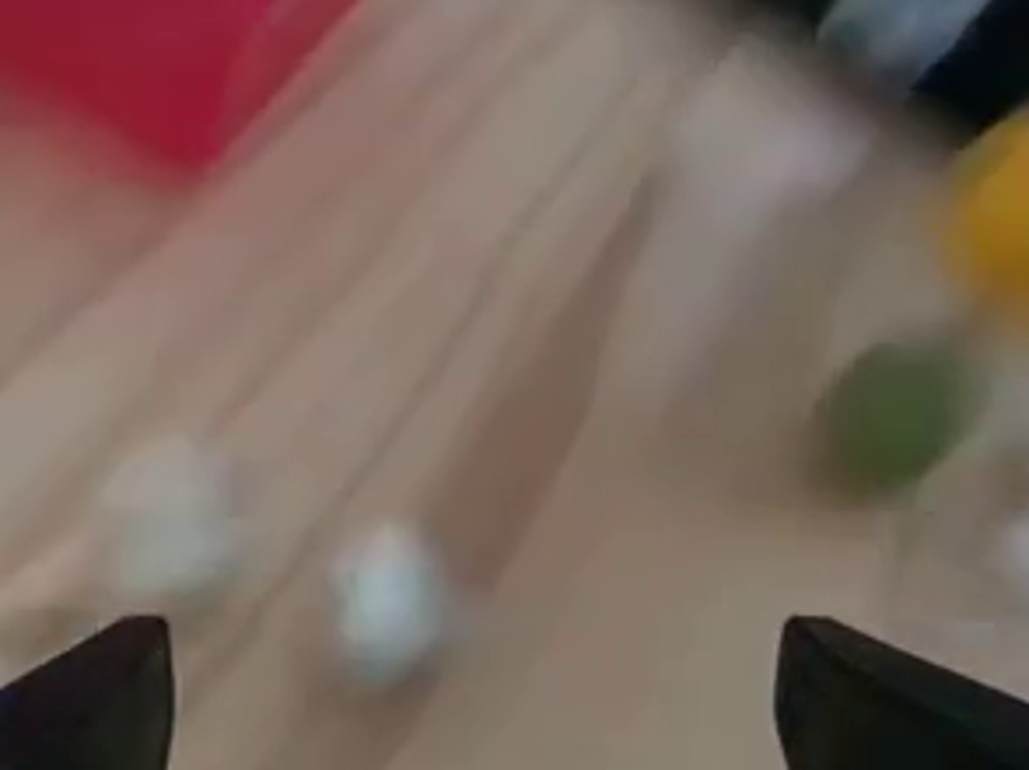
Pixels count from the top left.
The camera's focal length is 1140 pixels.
width of the green fruit at (x=894, y=414): 5.9 cm.
